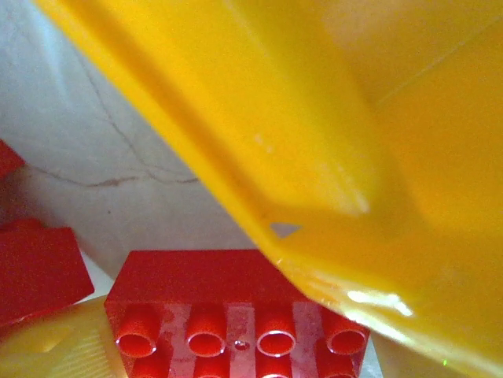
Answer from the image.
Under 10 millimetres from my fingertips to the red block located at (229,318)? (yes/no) no
